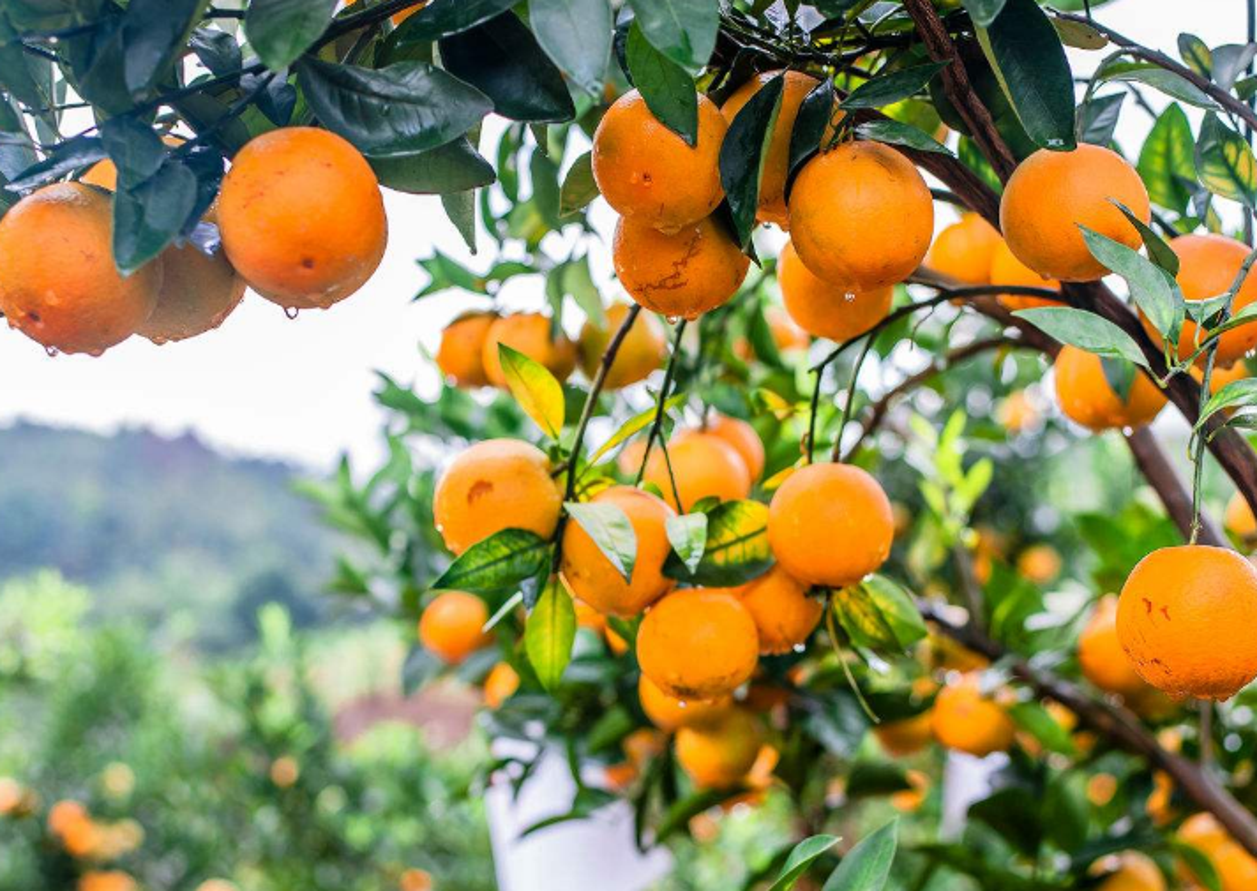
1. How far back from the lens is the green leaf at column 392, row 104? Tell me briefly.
The z-distance from the camera to the green leaf at column 392, row 104 is 25.9 in.
